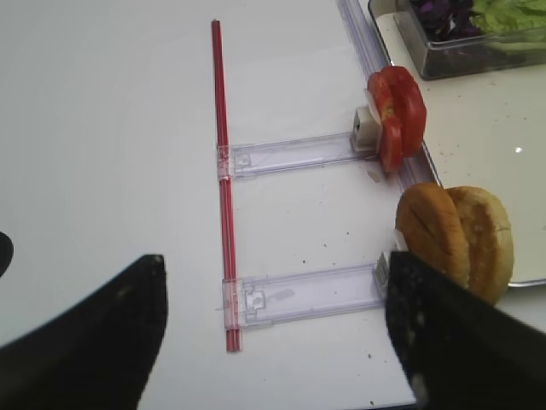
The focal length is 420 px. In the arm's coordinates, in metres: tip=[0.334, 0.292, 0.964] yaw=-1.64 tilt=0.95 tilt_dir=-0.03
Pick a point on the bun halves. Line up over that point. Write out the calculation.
Bun halves: at (456, 240)
Where the gripper would land: (288, 386)
Offset right in the picture ≈ 0.105 m
Offset up in the picture ≈ 0.066 m
Picture right, in the arm's axes = (cos(yaw), sin(yaw)) = (cos(-1.64), sin(-1.64)) = (-0.069, -0.998)
Picture up, in the arm's axes = (-sin(yaw), cos(yaw)) = (0.998, -0.069)
Move = offset right × picture right + offset up × picture up = 0.105 × (-0.069, -0.998) + 0.066 × (0.998, -0.069) = (0.059, -0.109) m
New position = tip + move = (0.334, 0.292) + (0.059, -0.109) = (0.393, 0.183) m
Distance to move = √(0.059² + (-0.109)²) = 0.124 m
Already lined up (within 0.02 m)? 0.124 ≥ 0.02, so no
